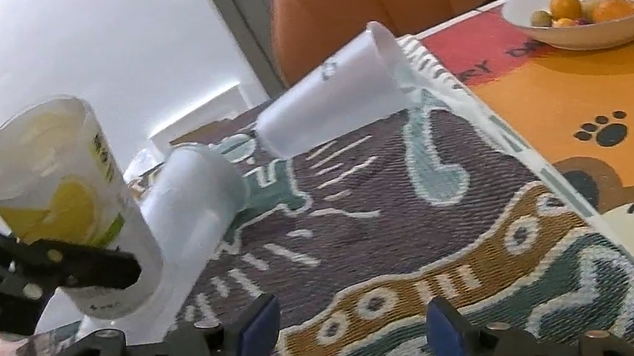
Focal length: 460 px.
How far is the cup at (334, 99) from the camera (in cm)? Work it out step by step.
Real size ≈ 6.6 cm
Edge pixels: (312, 72), (358, 128)
Size in pixels = sqrt((358 - 312)^2 + (128 - 72)^2) = 72 px
Distance = focal length * real size / size in pixels = 460 * 6.6 / 72 = 42.2 cm
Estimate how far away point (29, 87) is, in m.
1.60
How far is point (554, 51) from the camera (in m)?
0.41
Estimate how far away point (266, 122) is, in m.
0.43
